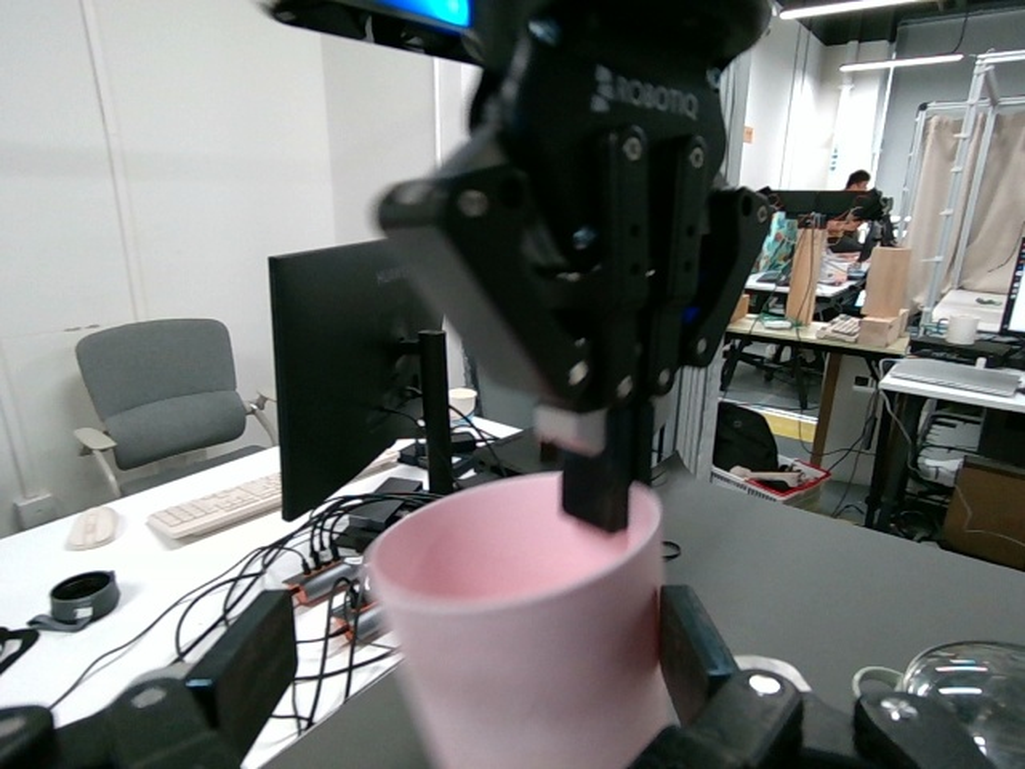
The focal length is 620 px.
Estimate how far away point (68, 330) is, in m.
1.934
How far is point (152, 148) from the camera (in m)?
2.023
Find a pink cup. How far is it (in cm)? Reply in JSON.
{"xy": [521, 609], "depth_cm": 12.5}
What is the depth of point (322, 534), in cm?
92.3
